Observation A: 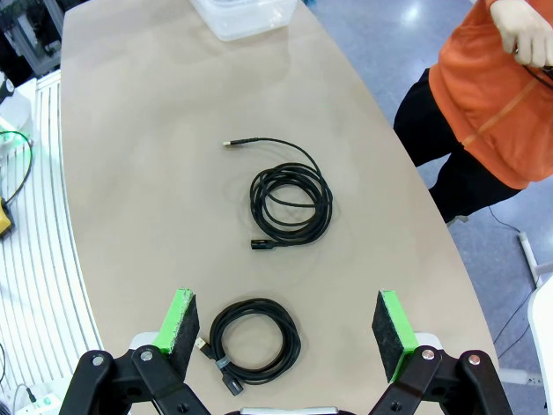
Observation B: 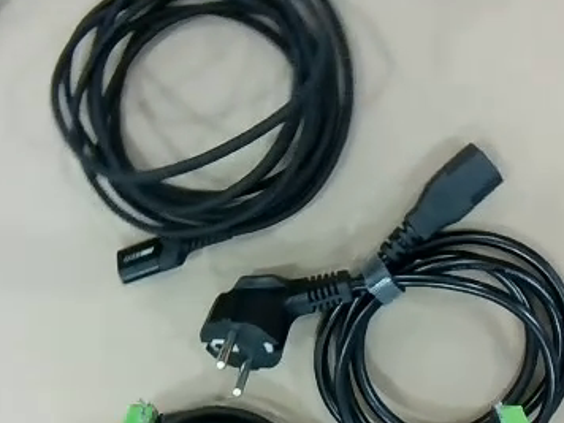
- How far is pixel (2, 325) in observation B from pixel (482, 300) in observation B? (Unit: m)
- 0.256m
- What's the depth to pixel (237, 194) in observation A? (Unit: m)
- 0.499m
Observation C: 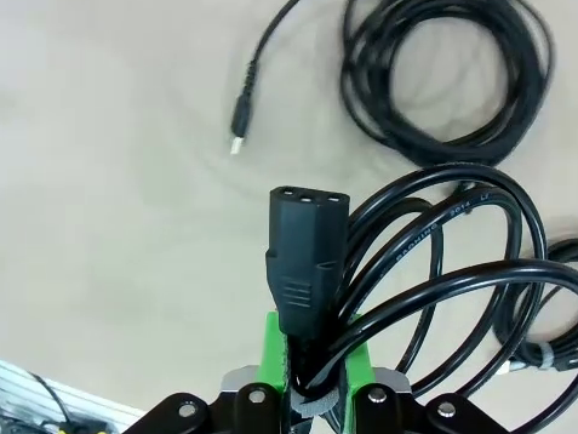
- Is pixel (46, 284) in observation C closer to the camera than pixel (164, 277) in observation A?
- yes
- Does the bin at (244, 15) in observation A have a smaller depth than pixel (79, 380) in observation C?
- no
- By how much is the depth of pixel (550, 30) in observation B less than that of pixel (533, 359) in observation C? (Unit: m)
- 0.087m
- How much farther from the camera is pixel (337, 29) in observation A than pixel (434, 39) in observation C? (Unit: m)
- 1.683m
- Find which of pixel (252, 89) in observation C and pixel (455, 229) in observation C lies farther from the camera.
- pixel (455, 229) in observation C
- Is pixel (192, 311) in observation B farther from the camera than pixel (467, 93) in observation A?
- no
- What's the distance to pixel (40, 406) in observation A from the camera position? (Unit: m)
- 0.409m
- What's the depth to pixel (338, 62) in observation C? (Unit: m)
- 0.256m
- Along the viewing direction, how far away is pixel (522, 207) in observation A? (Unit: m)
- 1.590m
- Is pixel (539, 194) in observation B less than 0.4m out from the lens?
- yes
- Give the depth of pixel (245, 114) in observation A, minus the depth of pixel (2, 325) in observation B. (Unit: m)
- 0.257m
